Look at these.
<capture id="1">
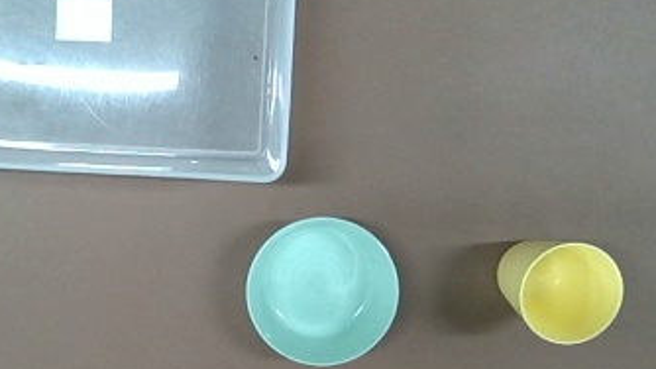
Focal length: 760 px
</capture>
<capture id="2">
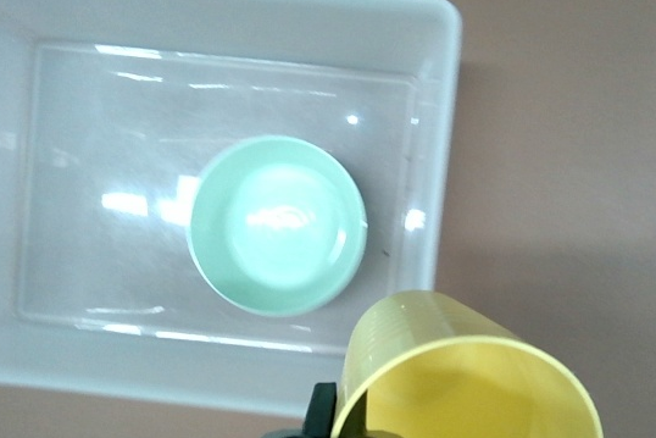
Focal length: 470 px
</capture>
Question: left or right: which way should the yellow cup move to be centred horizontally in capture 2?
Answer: left

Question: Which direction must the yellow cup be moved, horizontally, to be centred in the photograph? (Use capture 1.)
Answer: left

